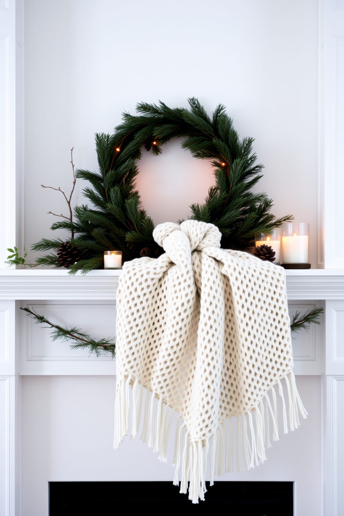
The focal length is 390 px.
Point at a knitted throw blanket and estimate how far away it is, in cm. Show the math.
Pixel: (203, 352)
Edge pixels: (191, 220), (203, 499)
Apparent size = sqrt((203 - 191)**2 + (499 - 220)**2) = 279 px
Actual size ~ 75.3 cm
Depth = focal length * actual size / apparent size = 390 * 75.3 / 279 = 105.3 cm
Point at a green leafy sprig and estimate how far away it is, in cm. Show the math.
Pixel: (74, 336)
Edge pixels: (20, 309), (114, 353)
Apparent size = sqrt((114 - 20)**2 + (353 - 309)**2) = 104 px
Actual size ~ 33.6 cm
Depth = focal length * actual size / apparent size = 390 * 33.6 / 104 = 126.0 cm
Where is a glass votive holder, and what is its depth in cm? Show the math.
Pixel: (295, 245)
Edge pixels: (294, 222), (296, 268)
Apparent size = sqrt((296 - 294)**2 + (268 - 222)**2) = 46 px
Actual size ~ 14.1 cm
Depth = focal length * actual size / apparent size = 390 * 14.1 / 46 = 119.5 cm
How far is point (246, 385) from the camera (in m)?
1.047
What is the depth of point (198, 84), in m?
1.308
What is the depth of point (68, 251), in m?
1.167
